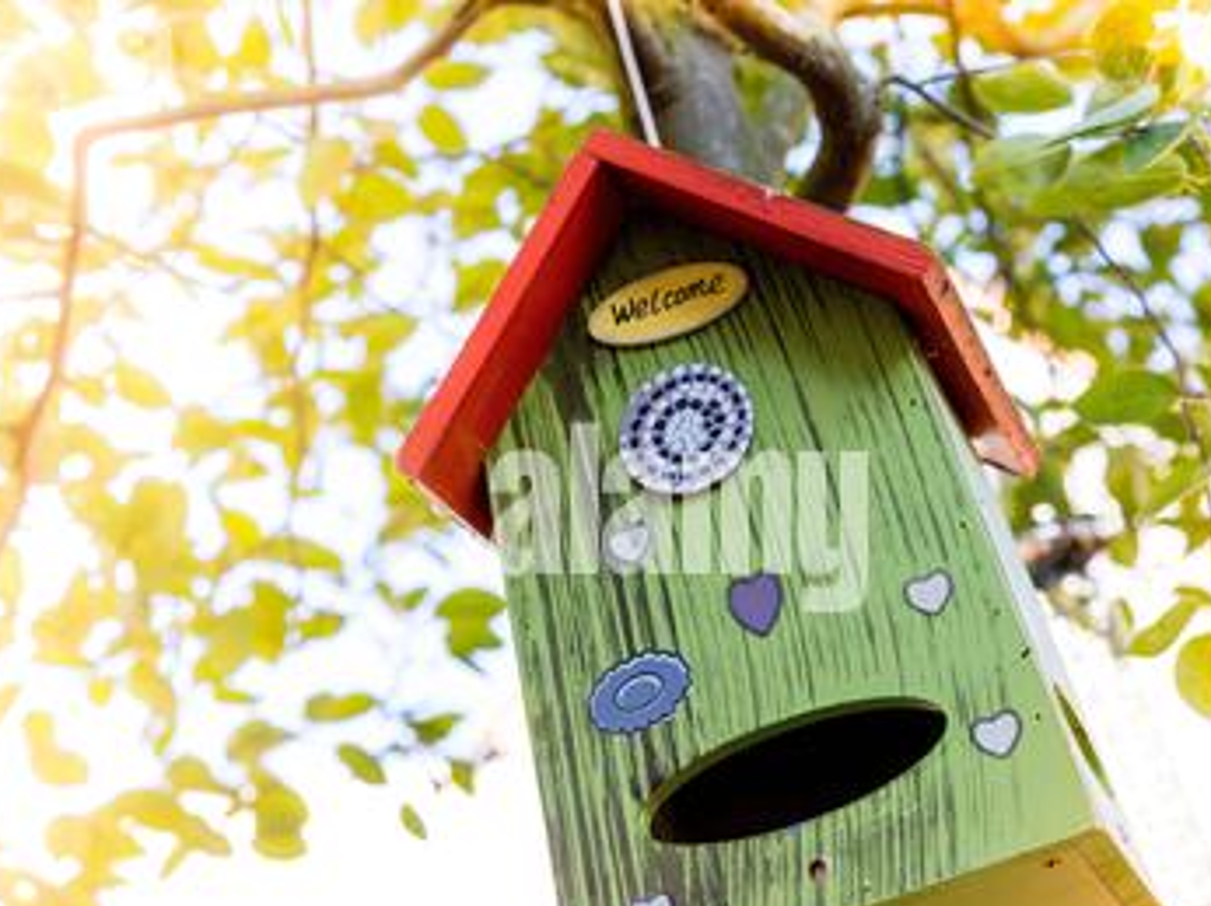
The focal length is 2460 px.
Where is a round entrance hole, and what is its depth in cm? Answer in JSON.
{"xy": [796, 771], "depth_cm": 68.8}
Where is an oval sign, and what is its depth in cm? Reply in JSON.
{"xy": [670, 306], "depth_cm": 66.0}
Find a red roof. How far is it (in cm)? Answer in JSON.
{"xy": [729, 218], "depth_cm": 64.8}
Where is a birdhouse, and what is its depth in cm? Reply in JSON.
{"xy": [771, 617], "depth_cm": 61.1}
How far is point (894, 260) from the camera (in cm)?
62.3
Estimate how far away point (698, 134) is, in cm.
82.1
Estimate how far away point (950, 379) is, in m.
0.651
